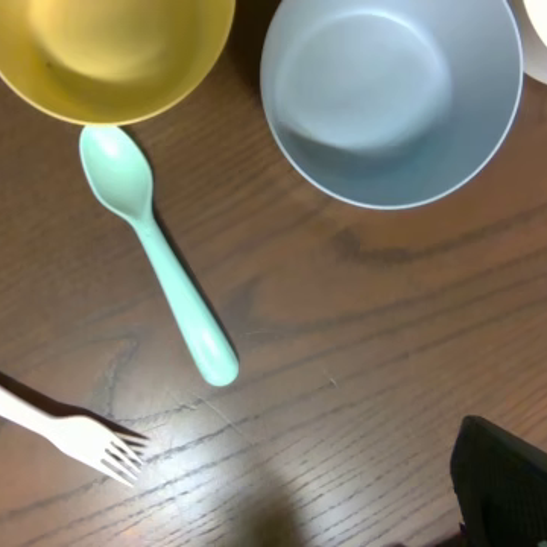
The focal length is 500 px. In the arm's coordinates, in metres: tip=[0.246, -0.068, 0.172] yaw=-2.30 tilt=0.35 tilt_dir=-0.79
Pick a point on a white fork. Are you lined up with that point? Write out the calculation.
White fork: pixel (78, 433)
Where the gripper would land: (204, 309)
Offset right in the picture ≈ -0.073 m
Offset up in the picture ≈ -0.073 m
Picture right, in the arm's axes = (cos(yaw), sin(yaw)) = (cos(-2.30), sin(-2.30)) = (-0.666, -0.746)
Picture up, in the arm's axes = (-sin(yaw), cos(yaw)) = (0.746, -0.666)
Move = offset right × picture right + offset up × picture up = -0.073 × (-0.666, -0.746) + (-0.073) × (0.746, -0.666) = (-0.006, 0.103) m
Goal = tip + move = (0.246, -0.068) + (-0.006, 0.103) = (0.240, 0.035) m
Distance to move = √((-0.006)² + 0.103²) = 0.103 m
Lined up (within 0.02 m)? 0.103 ≥ 0.02, so no
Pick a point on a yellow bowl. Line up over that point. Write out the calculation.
Yellow bowl: pixel (104, 60)
Where the gripper would land: (204, 309)
Offset right in the picture ≈ -0.054 m
Offset up in the picture ≈ 0.135 m
Picture right, in the arm's axes = (cos(yaw), sin(yaw)) = (cos(-2.30), sin(-2.30)) = (-0.666, -0.746)
Picture up, in the arm's axes = (-sin(yaw), cos(yaw)) = (0.746, -0.666)
Move = offset right × picture right + offset up × picture up = -0.054 × (-0.666, -0.746) + 0.135 × (0.746, -0.666) = (0.137, -0.050) m
Goal = tip + move = (0.246, -0.068) + (0.137, -0.050) = (0.383, -0.118) m
Distance to move = √(0.137² + (-0.050)²) = 0.146 m
Lined up to begin with (within 0.02 m)? 0.146 ≥ 0.02, so no
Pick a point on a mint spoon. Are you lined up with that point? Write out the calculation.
Mint spoon: pixel (114, 161)
Where the gripper would land: (204, 309)
Offset right in the picture ≈ -0.048 m
Offset up in the picture ≈ 0.081 m
Picture right, in the arm's axes = (cos(yaw), sin(yaw)) = (cos(-2.30), sin(-2.30)) = (-0.666, -0.746)
Picture up, in the arm's axes = (-sin(yaw), cos(yaw)) = (0.746, -0.666)
Move = offset right × picture right + offset up × picture up = -0.048 × (-0.666, -0.746) + 0.081 × (0.746, -0.666) = (0.092, -0.018) m
Goal = tip + move = (0.246, -0.068) + (0.092, -0.018) = (0.338, -0.086) m
Distance to move = √(0.092² + (-0.018)²) = 0.094 m
Lined up (within 0.02 m)? 0.094 ≥ 0.02, so no
